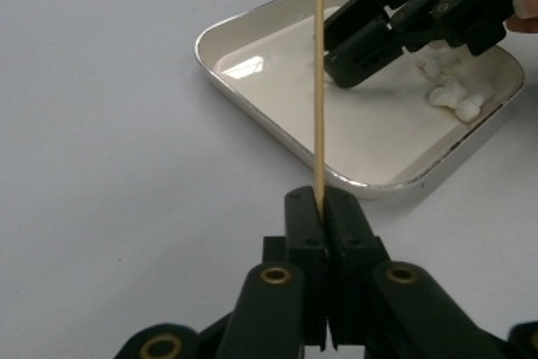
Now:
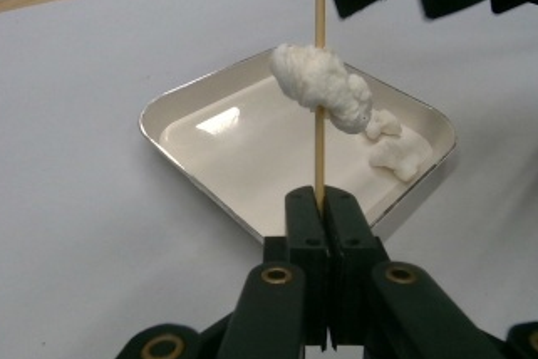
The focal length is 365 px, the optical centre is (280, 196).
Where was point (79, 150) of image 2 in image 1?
[137, 79]
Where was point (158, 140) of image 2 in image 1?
[214, 70]
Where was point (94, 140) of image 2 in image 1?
[150, 69]
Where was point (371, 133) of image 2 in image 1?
[430, 71]
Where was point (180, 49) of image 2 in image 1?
out of view
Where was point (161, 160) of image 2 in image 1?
[218, 92]
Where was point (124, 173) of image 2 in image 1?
[183, 103]
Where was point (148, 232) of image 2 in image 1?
[210, 161]
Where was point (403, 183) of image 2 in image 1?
[464, 124]
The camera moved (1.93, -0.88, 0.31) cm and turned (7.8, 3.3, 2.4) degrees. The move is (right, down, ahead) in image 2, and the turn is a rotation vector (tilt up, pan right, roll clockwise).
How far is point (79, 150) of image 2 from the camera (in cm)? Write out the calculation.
Same point in image 1: (137, 79)
Lens distortion: small
Corrected for the turn = (137, 79) rotated by (-7.8, -3.3, -2.4) degrees = (114, 136)
Parallax in x = 114 − 79 = 35 px
Pixels from centre = 114 − 280 = -166 px
Depth = (focal length × move right − pixels from centre × move ahead) ÷ parallax = (365 × 1.93 − (-166) × 0.31) ÷ 35 = (704.45 − (-51.46)) ÷ 35 = 755.91 ÷ 35 = 21.6 cm
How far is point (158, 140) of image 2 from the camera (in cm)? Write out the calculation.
Same point in image 1: (214, 70)
Lens distortion: small
Corrected for the turn = (214, 70) rotated by (-7.8, -3.3, -2.4) degrees = (191, 125)
Parallax in x = 191 − 158 = 33 px
Pixels from centre = 191 − 280 = -89 px
Depth = (focal length × move right − pixels from centre × move ahead) ÷ parallax = (365 × 1.93 − (-89) × 0.31) ÷ 33 = (704.45 − (-27.59)) ÷ 33 = 732.04 ÷ 33 = 22.2 cm
